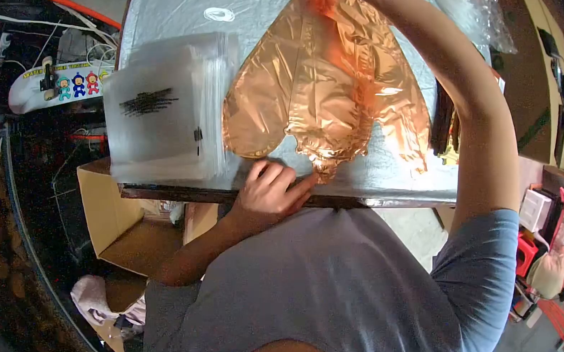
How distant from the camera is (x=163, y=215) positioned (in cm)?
95.5

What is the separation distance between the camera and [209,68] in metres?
0.32

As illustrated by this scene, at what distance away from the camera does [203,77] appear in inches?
12.40

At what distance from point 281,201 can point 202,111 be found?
0.624ft

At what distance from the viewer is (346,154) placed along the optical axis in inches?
14.50

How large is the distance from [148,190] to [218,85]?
0.795 feet

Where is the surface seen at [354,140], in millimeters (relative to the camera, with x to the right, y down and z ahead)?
(126, -61, 364)

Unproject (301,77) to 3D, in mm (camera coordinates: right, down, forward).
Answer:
(32, -165, 338)

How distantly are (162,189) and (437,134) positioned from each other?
552 millimetres

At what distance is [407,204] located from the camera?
1.254ft

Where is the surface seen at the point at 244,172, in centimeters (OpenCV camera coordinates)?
(-6.3, -0.5, 37.0)

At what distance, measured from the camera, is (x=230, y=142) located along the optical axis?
1.174 ft

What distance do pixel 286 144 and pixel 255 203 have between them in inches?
4.42

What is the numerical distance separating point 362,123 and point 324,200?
153mm

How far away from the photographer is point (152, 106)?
319mm

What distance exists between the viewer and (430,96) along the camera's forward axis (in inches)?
13.54

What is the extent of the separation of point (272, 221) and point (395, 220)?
4.137 ft

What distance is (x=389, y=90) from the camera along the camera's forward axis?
0.35 meters
